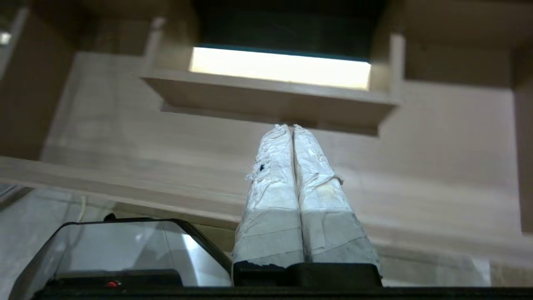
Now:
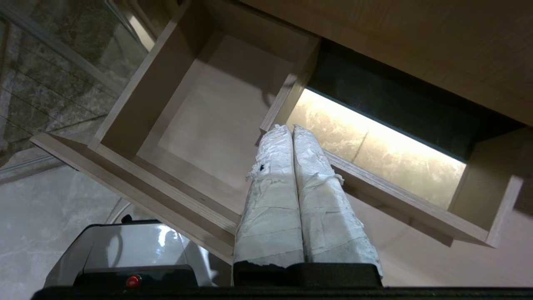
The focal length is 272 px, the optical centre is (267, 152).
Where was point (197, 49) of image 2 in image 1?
[74, 38]
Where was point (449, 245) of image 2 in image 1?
[376, 135]
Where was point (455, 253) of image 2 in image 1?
[384, 144]
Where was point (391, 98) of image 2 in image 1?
[284, 27]
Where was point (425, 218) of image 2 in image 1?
[337, 112]
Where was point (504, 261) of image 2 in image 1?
[433, 133]
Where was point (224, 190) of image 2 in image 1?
[139, 166]
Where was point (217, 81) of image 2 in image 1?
[105, 65]
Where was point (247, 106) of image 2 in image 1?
[141, 78]
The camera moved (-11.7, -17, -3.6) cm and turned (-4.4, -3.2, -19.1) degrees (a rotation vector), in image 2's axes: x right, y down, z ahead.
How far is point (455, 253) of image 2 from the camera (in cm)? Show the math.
Match in image 1: (384, 144)
Lens distortion: small
Without the rotation = (384, 144) rotated by (4.4, 3.2, 19.1) degrees = (402, 165)
Disparity in y = 165 - 253 = -88 px
Pixels from centre = 165 - 152 = 13 px
Depth = (focal length × move down - pixels from centre × move ahead) / disparity = (272 × (-17) - 13 × (-3.6)) / (-88) = (-4624 - (-46.8)) / (-88) = -4577.2 / (-88) = 52.0 cm
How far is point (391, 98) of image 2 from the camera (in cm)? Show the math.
Match in image 1: (284, 27)
Lens distortion: small
Without the rotation = (284, 27) rotated by (4.4, 3.2, 19.1) degrees = (346, 16)
Disparity in y = 16 - 98 = -82 px
Pixels from centre = 16 - 152 = -136 px
Depth = (focal length × move down - pixels from centre × move ahead) / disparity = (272 × (-17) - (-136) × (-3.6)) / (-82) = (-4624 - 489.6) / (-82) = -5113.6 / (-82) = 62.4 cm
